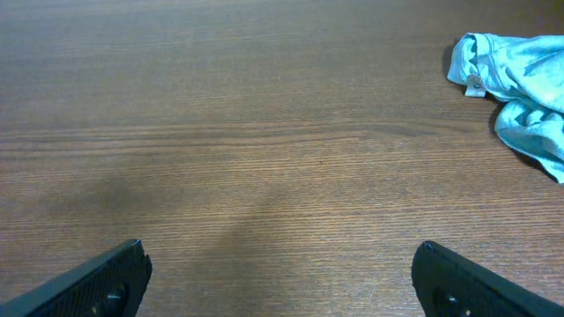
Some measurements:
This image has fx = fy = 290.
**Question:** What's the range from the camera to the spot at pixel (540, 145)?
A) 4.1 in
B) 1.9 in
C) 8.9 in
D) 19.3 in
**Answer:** C) 8.9 in

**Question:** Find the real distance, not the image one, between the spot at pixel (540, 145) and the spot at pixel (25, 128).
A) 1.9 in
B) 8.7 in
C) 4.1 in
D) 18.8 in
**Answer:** D) 18.8 in

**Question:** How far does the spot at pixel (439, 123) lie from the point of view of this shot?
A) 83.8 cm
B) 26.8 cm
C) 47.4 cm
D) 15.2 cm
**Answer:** B) 26.8 cm

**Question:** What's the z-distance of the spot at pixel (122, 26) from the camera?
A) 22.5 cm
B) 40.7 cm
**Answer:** B) 40.7 cm

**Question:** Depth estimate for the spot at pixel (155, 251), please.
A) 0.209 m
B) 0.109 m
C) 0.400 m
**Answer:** A) 0.209 m

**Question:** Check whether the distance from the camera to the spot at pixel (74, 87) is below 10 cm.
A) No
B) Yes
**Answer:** A) No

